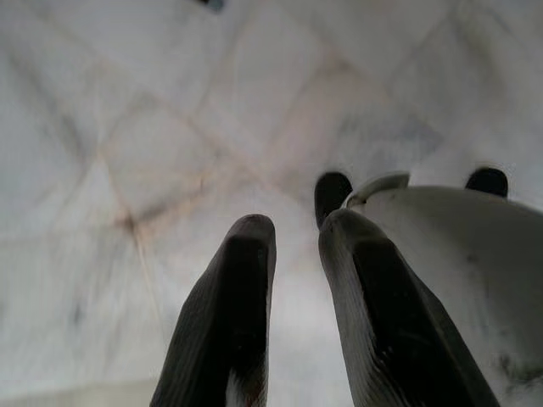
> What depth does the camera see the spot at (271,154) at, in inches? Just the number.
25.0
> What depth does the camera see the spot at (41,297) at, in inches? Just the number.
27.2
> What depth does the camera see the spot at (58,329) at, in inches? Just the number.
27.4
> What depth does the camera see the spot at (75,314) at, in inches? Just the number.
27.2
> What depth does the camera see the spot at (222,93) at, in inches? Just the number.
24.8
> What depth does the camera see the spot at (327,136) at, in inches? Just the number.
24.6
